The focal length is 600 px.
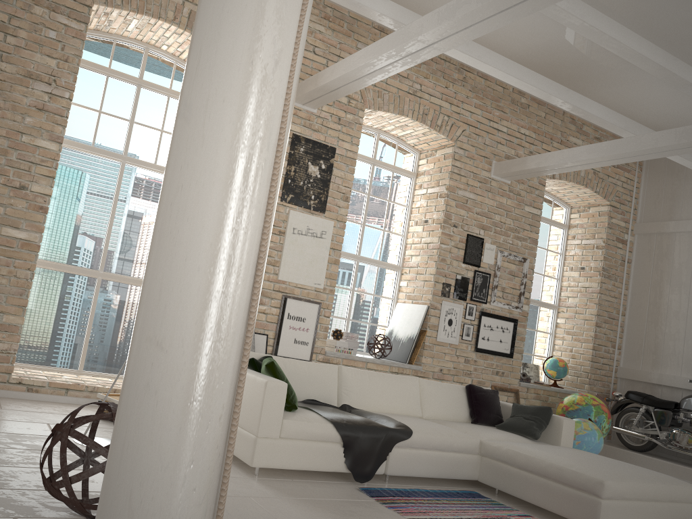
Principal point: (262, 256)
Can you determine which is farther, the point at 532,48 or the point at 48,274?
the point at 532,48

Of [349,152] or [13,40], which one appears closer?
[13,40]

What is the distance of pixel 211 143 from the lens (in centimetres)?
114

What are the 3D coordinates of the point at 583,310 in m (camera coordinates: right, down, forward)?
(4.88, 0.82, 9.16)

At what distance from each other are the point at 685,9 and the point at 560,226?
4252 mm

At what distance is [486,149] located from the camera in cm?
800

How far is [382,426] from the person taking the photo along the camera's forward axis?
181 inches

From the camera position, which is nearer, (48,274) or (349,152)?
(48,274)

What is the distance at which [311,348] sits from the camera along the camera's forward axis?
22.1ft

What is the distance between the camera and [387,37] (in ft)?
17.0

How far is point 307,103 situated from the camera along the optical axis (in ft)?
21.8

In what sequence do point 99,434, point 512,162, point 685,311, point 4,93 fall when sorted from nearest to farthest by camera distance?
point 99,434
point 4,93
point 512,162
point 685,311

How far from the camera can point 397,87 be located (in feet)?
24.1

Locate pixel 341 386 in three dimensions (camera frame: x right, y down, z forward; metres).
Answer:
(0.70, 1.16, 5.35)

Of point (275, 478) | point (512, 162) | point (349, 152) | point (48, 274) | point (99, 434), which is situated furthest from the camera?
point (512, 162)

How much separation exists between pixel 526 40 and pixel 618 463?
4.73 meters

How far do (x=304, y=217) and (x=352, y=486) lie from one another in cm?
315

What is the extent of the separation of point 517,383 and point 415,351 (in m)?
1.83

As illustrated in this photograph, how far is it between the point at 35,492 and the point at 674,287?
915 centimetres

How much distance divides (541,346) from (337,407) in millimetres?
5584

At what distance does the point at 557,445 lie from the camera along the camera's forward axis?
5489 mm

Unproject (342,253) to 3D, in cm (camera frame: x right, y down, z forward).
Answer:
(102, -4, 773)

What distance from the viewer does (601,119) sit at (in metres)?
7.13
